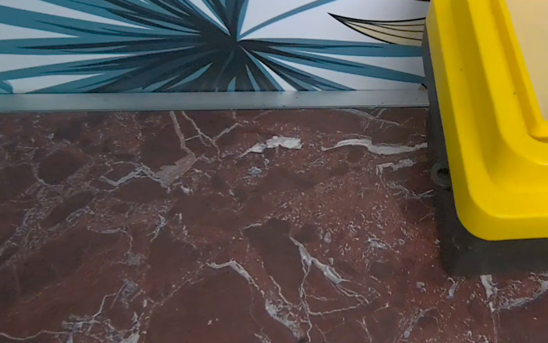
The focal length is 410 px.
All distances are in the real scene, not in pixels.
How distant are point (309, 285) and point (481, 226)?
0.176 metres

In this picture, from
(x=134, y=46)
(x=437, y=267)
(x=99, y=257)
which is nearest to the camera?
(x=437, y=267)

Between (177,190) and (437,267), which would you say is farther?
(177,190)

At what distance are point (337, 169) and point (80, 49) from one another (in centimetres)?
26.2

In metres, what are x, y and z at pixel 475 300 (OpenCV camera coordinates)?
(0.161, 0.099, 0.310)

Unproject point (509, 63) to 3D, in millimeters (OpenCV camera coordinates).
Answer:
(128, -55, 198)

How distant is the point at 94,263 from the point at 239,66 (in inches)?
7.88

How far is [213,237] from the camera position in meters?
0.378

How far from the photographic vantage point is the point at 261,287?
0.351 m

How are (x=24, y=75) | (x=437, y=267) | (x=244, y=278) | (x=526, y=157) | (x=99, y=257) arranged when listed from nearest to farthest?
(x=526, y=157) < (x=437, y=267) < (x=244, y=278) < (x=99, y=257) < (x=24, y=75)

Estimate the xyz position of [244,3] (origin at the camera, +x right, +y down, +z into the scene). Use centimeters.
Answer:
(-2.3, -13.8, 37.5)

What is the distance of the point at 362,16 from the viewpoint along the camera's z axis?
0.366 meters

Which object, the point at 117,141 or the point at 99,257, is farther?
the point at 117,141

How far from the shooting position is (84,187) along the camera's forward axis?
42.2cm

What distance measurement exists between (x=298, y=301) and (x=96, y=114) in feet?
0.863

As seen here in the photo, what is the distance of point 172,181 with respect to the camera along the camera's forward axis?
1.344 ft

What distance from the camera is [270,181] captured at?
0.392 metres

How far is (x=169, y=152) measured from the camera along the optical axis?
16.69 inches

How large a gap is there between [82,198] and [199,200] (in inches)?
3.80

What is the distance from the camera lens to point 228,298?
35.3 centimetres

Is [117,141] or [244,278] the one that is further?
[117,141]

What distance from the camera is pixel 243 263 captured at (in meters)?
0.362

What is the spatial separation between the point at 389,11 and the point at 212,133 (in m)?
0.201
